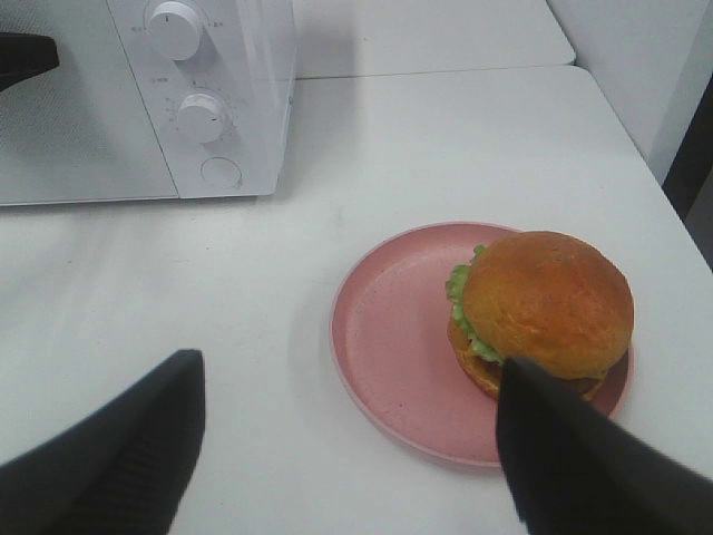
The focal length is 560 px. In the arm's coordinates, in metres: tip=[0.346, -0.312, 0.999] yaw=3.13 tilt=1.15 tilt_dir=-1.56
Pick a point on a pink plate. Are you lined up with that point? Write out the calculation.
Pink plate: pixel (402, 373)
Going straight down, the gripper lands: below the picture
Gap right in the picture ≈ 0.025 m
Gap up in the picture ≈ 0.152 m
Picture right, in the arm's axes = (cos(yaw), sin(yaw)) = (cos(3.13), sin(3.13)) = (-1.000, 0.012)
Picture up, in the arm's axes = (-sin(yaw), cos(yaw)) = (-0.012, -1.000)
Move = gap right * picture right + gap up * picture up = 0.025 * (-1.000, 0.012) + 0.152 * (-0.012, -1.000) = (-0.027, -0.152) m
Goal = tip + move = (0.346, -0.312) + (-0.027, -0.152) = (0.319, -0.464) m
Distance to move = sqrt((-0.027)^2 + (-0.152)^2) = 0.154 m
Lined up (within 0.02 m)? 0.154 >= 0.02, so no
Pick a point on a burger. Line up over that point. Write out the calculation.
Burger: pixel (538, 295)
Going straight down, the gripper lands: below the picture
Gap right in the picture ≈ 0.102 m
Gap up in the picture ≈ 0.146 m
Picture right, in the arm's axes = (cos(yaw), sin(yaw)) = (cos(3.13), sin(3.13)) = (-1.000, 0.012)
Picture up, in the arm's axes = (-sin(yaw), cos(yaw)) = (-0.012, -1.000)
Move = gap right * picture right + gap up * picture up = 0.102 * (-1.000, 0.012) + 0.146 * (-0.012, -1.000) = (-0.104, -0.145) m
Goal = tip + move = (0.346, -0.312) + (-0.104, -0.145) = (0.242, -0.457) m
Distance to move = sqrt((-0.104)^2 + (-0.145)^2) = 0.178 m
Lined up already (within 0.02 m)? 0.178 >= 0.02, so no
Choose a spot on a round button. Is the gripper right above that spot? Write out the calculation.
Round button: pixel (174, 28)
Going straight down, the gripper lands: below the picture
Gap right in the picture ≈ -0.125 m
Gap up in the picture ≈ 0.320 m
Picture right, in the arm's axes = (cos(yaw), sin(yaw)) = (cos(3.13), sin(3.13)) = (-1.000, 0.012)
Picture up, in the arm's axes = (-sin(yaw), cos(yaw)) = (-0.012, -1.000)
Move = gap right * picture right + gap up * picture up = -0.125 * (-1.000, 0.012) + 0.320 * (-0.012, -1.000) = (0.121, -0.322) m
Goal = tip + move = (0.346, -0.312) + (0.121, -0.322) = (0.467, -0.634) m
Distance to move = sqrt(0.121^2 + (-0.322)^2) = 0.344 m
Lined up (within 0.02 m)? 0.344 >= 0.02, so no
